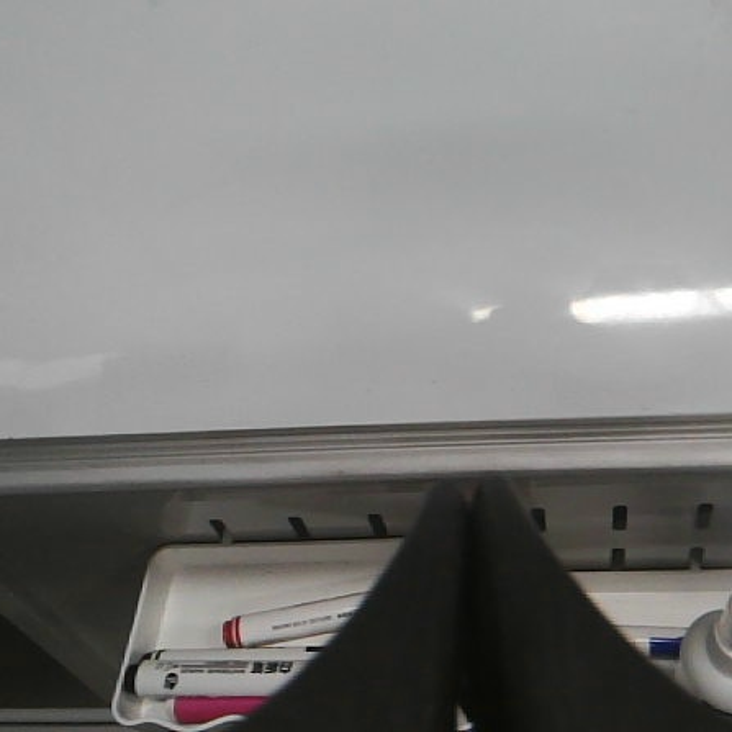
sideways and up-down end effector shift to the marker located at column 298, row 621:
left: 0.083 meters; down: 0.199 meters
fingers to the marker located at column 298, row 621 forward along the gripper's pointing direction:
0.214 meters
